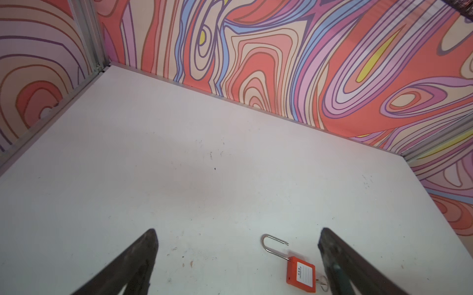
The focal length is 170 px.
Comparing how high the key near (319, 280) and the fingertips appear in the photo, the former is lower.
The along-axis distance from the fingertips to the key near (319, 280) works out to 4 in.
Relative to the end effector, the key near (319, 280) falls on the right.
